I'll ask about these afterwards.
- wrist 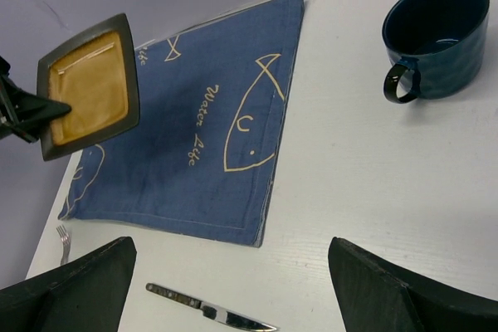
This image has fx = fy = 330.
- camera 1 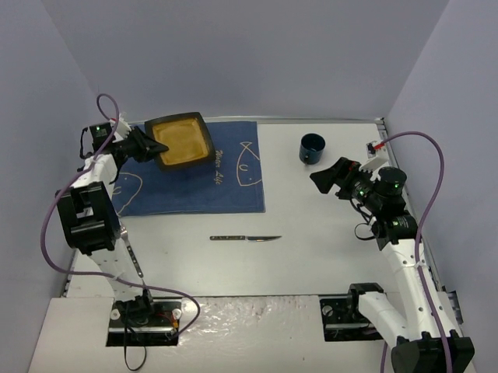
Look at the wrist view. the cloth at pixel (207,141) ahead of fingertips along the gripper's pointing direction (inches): 14
